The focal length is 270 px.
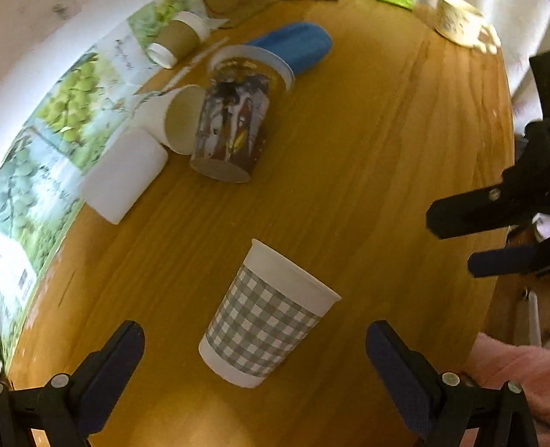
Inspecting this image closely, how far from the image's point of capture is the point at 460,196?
94mm

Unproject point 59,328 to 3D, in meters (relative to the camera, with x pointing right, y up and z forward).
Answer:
(-0.249, -0.117, 0.217)

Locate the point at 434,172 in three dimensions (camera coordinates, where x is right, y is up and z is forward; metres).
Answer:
(0.164, 0.055, 0.236)

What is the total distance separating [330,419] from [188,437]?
0.411 ft

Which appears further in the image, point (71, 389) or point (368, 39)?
point (368, 39)

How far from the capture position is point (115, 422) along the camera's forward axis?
176mm

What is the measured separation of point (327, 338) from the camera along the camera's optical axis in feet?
0.638

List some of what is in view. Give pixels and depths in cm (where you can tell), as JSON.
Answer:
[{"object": "wooden table", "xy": [382, 172], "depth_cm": 24.1}, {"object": "blue case", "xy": [291, 47], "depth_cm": 25.5}, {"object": "cream cup", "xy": [458, 21]}, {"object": "brown sleeved cup", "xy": [177, 41], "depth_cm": 30.8}, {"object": "grey-and-white checked paper cup", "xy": [267, 316], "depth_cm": 14.6}, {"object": "dark picture-printed cup", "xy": [235, 125], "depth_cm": 20.3}]

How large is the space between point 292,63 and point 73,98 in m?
0.303

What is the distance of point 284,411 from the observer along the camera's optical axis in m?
0.175

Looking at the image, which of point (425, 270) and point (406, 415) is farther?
point (425, 270)

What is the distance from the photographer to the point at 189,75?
33.3 cm

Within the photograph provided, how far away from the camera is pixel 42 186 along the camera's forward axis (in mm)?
284

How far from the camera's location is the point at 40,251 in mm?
259

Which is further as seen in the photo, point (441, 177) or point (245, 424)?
point (441, 177)

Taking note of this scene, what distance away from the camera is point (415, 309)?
0.194 meters

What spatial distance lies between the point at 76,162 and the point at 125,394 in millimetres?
317

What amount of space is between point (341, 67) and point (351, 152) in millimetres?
146
